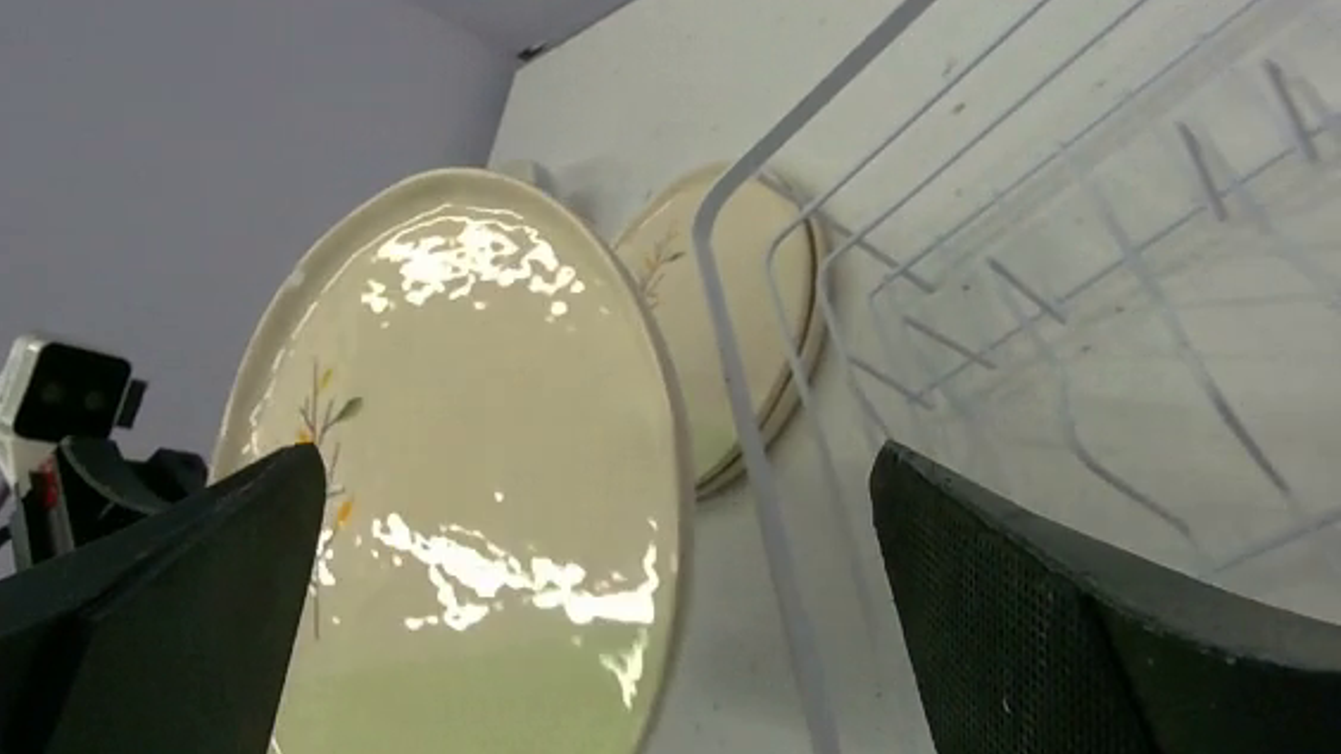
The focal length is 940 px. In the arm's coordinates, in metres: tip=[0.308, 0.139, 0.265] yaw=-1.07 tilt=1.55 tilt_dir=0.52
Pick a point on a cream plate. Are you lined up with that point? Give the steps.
Cream plate: at (462, 346)
Where the gripper would land, going straight down: (1294, 707)
Gap right in the image: about -0.084 m
Gap up in the image: about 0.077 m
Image right, in the arm's axes = (cos(yaw), sin(yaw)) = (cos(-1.07), sin(-1.07)) = (0.480, -0.877)
Image up, in the arm's axes = (-sin(yaw), cos(yaw)) = (0.877, 0.480)
Move = gap right * image right + gap up * image up = -0.084 * (0.480, -0.877) + 0.077 * (0.877, 0.480) = (0.027, 0.111) m
Target = tip + move = (0.308, 0.139) + (0.027, 0.111) = (0.335, 0.250) m
Distance to move = sqrt(0.027^2 + 0.111^2) = 0.114 m
Lined up (within 0.02 m)? 0.114 >= 0.02, so no
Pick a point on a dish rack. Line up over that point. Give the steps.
Dish rack: at (1080, 300)
Where the gripper would land, going straight down: (1294, 707)
Gap right in the image: about -0.009 m
Gap up in the image: about 0.154 m
Image right, in the arm's axes = (cos(yaw), sin(yaw)) = (cos(-1.07), sin(-1.07)) = (0.480, -0.877)
Image up, in the arm's axes = (-sin(yaw), cos(yaw)) = (0.877, 0.480)
Move = gap right * image right + gap up * image up = -0.009 * (0.480, -0.877) + 0.154 * (0.877, 0.480) = (0.131, 0.082) m
Target = tip + move = (0.308, 0.139) + (0.131, 0.082) = (0.439, 0.221) m
Distance to move = sqrt(0.131^2 + 0.082^2) = 0.155 m
Lined up before the move (within 0.02 m)? 0.155 >= 0.02, so no
